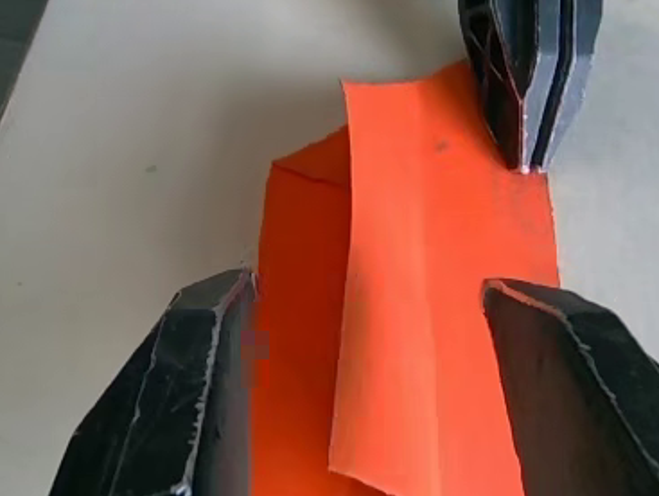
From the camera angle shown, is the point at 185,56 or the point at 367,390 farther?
the point at 185,56

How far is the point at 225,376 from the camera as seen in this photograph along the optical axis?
0.074 metres

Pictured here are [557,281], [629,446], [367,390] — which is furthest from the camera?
[557,281]

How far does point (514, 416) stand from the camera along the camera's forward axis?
94mm

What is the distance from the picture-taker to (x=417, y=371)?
0.132m

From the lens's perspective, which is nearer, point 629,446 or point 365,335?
point 629,446

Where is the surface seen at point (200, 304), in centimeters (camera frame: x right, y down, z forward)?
(-1.5, 0.7, 8.3)

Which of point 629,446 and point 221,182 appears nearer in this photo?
point 629,446

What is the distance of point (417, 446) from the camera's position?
12.4 cm

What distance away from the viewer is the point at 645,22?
20.2 centimetres

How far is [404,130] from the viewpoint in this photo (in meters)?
0.159

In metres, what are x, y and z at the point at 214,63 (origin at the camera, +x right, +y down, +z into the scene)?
(-0.028, -0.044, 0.166)

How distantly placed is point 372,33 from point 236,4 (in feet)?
0.118

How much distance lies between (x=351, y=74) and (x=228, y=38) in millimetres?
31

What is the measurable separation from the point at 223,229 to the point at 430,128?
55 millimetres

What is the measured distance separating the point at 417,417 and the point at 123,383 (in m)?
0.069

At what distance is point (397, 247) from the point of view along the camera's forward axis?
0.145 m

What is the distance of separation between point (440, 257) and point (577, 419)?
3.19 inches

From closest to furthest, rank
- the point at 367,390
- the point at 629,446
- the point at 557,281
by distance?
the point at 629,446, the point at 367,390, the point at 557,281

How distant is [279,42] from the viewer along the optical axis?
0.173m

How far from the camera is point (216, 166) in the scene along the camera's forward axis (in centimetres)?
15.5

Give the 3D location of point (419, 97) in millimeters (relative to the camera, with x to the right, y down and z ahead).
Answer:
(21, -36, 167)
